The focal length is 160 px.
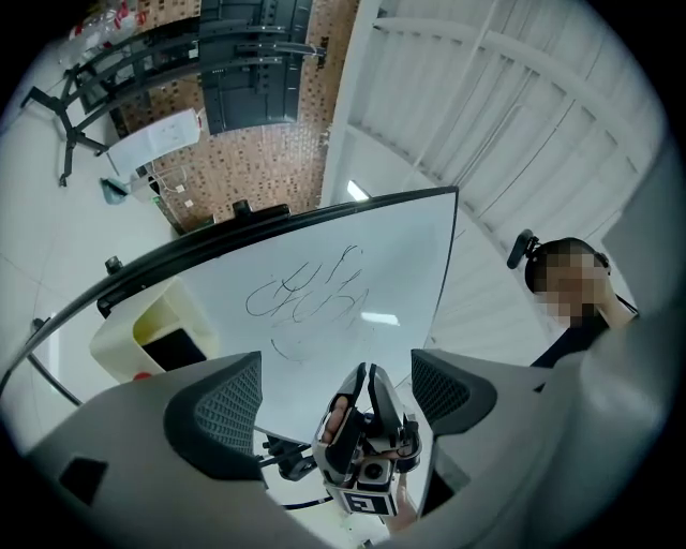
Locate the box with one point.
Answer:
(150, 327)

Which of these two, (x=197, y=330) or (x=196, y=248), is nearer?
(x=196, y=248)

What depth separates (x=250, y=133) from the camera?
53.95 inches

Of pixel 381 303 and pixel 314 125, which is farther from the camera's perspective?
pixel 314 125

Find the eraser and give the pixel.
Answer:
[175,350]

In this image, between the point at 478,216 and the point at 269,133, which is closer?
the point at 478,216

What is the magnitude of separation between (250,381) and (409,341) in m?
0.773

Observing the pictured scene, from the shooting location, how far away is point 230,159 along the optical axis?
1.486 m

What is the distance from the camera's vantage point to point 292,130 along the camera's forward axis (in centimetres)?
160.7

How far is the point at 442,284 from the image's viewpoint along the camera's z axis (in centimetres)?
64.5

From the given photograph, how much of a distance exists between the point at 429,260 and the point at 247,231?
1.654ft

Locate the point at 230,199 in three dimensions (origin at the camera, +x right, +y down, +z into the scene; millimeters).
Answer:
(-1575, -1011, 1926)

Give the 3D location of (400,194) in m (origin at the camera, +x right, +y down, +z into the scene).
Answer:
(0.126, -0.164, 0.317)

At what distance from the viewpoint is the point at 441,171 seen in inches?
54.18

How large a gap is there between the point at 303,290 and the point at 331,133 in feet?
8.404

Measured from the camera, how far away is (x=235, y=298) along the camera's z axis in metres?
0.210

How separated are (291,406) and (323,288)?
1.321 ft

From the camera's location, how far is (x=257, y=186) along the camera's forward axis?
6.645 feet

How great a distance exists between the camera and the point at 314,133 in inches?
70.48
